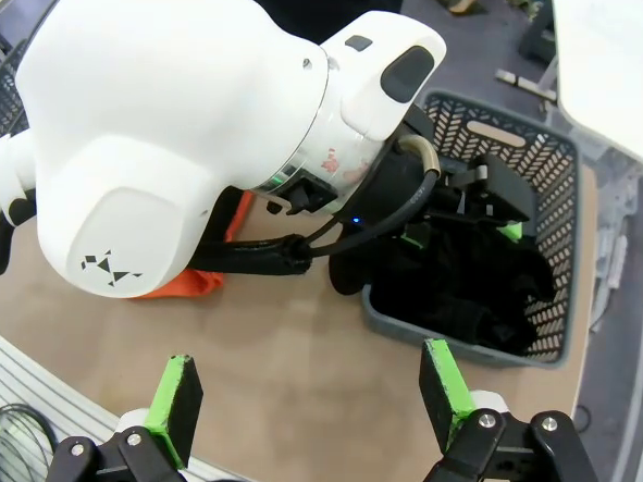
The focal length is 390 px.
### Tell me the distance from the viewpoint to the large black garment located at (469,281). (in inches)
Somewhere near 17in.

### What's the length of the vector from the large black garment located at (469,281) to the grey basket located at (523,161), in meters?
About 0.21m.

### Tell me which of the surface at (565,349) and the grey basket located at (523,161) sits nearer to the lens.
The surface at (565,349) is closer.

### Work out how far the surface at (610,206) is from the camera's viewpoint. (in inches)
Somewhere near 56in.

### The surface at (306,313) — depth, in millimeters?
It's 488mm away.

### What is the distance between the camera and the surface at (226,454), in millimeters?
I'd estimate 424mm.

